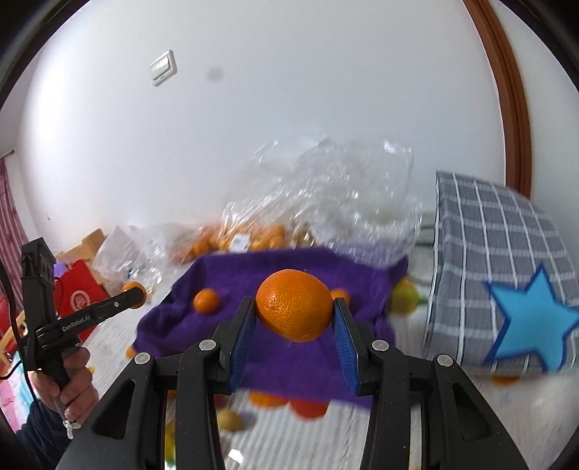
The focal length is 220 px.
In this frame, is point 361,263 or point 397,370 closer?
point 397,370

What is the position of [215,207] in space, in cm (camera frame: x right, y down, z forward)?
(-20.9, -10.5, 56.8)

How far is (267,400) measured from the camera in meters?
0.184

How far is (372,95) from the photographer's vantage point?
0.353 m

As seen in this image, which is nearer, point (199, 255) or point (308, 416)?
point (308, 416)

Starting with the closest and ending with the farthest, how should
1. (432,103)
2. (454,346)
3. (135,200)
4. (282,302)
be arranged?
(282,302), (454,346), (432,103), (135,200)

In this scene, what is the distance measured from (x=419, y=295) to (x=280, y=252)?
221 mm

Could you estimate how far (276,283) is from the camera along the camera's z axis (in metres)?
0.114

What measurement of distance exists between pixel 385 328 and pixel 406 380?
14.6 centimetres

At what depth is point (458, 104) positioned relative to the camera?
30.1 cm

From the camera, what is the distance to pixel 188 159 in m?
0.514

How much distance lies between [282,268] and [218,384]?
0.996ft

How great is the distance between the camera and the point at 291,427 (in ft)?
0.503

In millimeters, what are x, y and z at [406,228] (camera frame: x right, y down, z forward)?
(153, -25, 276)

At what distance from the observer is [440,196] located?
0.295 m

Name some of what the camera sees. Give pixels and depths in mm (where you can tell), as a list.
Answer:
- blue star (503,290)
- purple towel (250,278): 372 mm
- red box (81,300)

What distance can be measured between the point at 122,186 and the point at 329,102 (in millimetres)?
732

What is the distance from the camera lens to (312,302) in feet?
0.352
